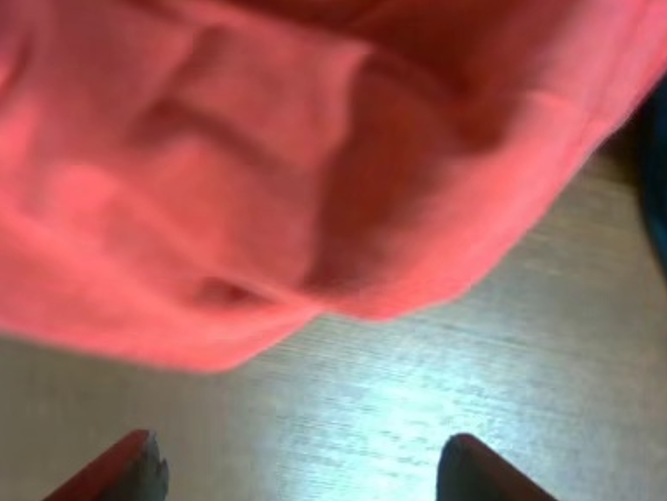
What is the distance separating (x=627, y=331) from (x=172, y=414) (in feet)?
0.645

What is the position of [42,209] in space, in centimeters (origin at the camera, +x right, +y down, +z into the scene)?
(-9.7, -1.4, 18.2)

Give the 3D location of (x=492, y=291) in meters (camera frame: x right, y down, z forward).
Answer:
(0.064, 0.017, 0.234)

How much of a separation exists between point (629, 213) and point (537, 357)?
7.0 cm

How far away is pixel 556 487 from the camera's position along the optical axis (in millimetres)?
266

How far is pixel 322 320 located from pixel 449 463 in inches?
5.11

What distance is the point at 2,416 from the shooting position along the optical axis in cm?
20.5

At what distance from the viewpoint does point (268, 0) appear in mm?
186

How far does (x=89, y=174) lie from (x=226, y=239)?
50mm

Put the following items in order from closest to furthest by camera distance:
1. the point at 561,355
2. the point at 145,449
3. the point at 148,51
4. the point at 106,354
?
the point at 145,449, the point at 148,51, the point at 106,354, the point at 561,355

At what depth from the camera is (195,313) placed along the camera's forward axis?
200 millimetres

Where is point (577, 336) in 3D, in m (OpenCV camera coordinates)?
(0.104, 0.037, 0.247)

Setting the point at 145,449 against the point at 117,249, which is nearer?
the point at 145,449

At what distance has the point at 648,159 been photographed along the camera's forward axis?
222mm

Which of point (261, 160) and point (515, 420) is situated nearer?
point (261, 160)

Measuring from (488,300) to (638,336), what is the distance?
2.95 inches

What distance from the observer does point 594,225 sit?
0.236m

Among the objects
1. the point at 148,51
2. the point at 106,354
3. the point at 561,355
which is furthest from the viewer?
the point at 561,355

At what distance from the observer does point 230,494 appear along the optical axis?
0.232 metres

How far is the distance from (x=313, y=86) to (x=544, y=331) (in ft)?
0.464

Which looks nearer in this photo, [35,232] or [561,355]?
[35,232]

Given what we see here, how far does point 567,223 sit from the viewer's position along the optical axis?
233mm

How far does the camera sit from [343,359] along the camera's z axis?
0.228 m
